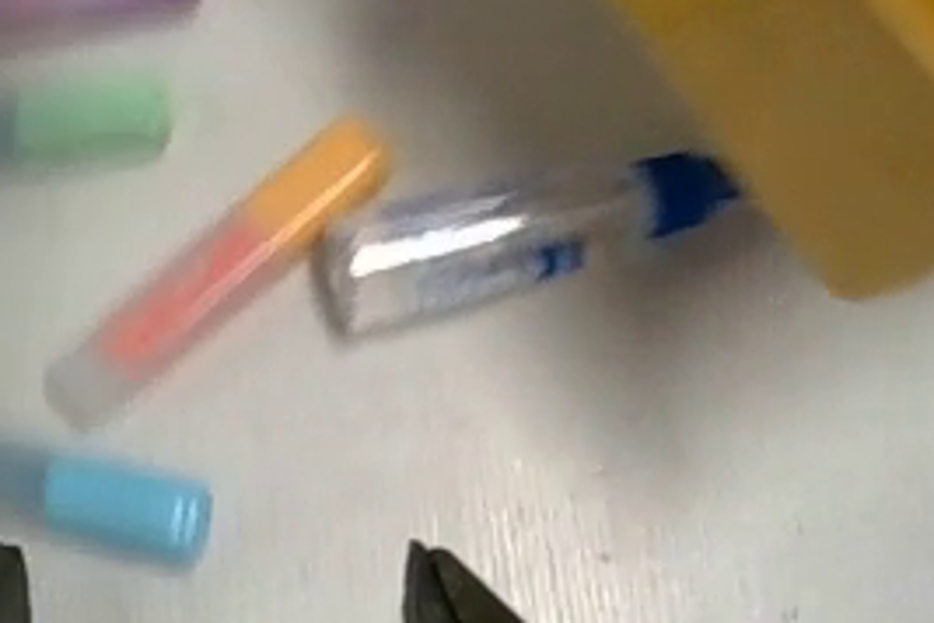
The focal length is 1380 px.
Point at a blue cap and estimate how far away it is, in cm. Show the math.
Position in the image: (141, 512)
Opposite edges: (46, 490), (206, 527)
Apparent size = √((206 − 46)² + (527 − 490)²) = 164 px
True size ≈ 4.5 cm
Distance = focal length × true size ÷ apparent size = 1380 × 4.5 ÷ 164 = 37.9 cm
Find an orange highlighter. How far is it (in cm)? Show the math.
Position in the image: (334, 173)
Opposite edges: (58, 408), (376, 140)
Apparent size = √((376 − 58)² + (408 − 140)²) = 416 px
True size ≈ 12.0 cm
Distance = focal length × true size ÷ apparent size = 1380 × 12.0 ÷ 416 = 39.8 cm
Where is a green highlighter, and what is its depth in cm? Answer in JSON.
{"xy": [85, 120], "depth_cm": 40.2}
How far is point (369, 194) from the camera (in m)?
0.399
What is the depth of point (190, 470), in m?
0.391
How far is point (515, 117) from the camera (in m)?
0.412
